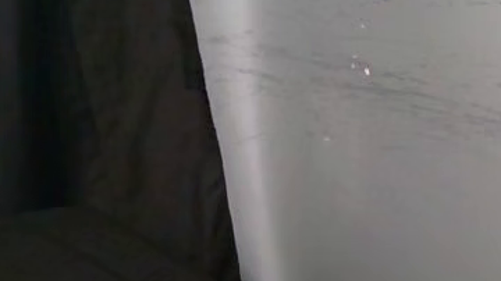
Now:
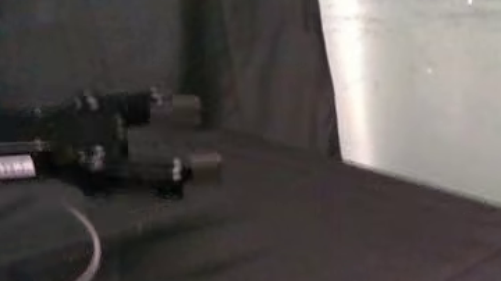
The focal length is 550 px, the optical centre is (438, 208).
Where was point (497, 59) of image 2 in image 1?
[395, 140]
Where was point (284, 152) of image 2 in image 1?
[139, 254]
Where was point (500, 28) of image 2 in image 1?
[398, 109]
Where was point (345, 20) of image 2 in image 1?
[238, 71]
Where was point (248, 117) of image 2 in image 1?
[117, 185]
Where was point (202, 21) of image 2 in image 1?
[53, 84]
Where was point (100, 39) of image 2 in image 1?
out of view
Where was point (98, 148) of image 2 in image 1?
out of view
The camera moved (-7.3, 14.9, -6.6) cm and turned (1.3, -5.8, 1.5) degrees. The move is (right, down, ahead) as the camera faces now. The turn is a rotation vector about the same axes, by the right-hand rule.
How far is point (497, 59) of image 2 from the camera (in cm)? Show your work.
Match in image 1: (395, 140)
Lens distortion: small
With the camera's turn undone = (395, 140) rotated by (-1.3, 5.8, -1.5) degrees = (449, 153)
Parallax in y = 153 - 59 = 94 px
Pixels from centre = 153 - 208 = -55 px
Depth = (focal length * move down - pixels from centre * move ahead) / parallax = (550 * 14.9 - (-55) * (-6.6)) / 94 = (8195 - 363) / 94 = 7832 / 94 = 83.3 cm
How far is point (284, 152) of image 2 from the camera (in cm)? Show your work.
Match in image 1: (139, 254)
Lens distortion: small
With the camera's turn undone = (139, 254) rotated by (-1.3, 5.8, -1.5) degrees = (208, 271)
Parallax in y = 271 - 152 = 119 px
Pixels from centre = 271 - 208 = 63 px
Depth = (focal length * move down - pixels from centre * move ahead) / parallax = (550 * 14.9 - 63 * (-6.6)) / 119 = (8195 - (-415.8)) / 119 = 8610.8 / 119 = 72.4 cm
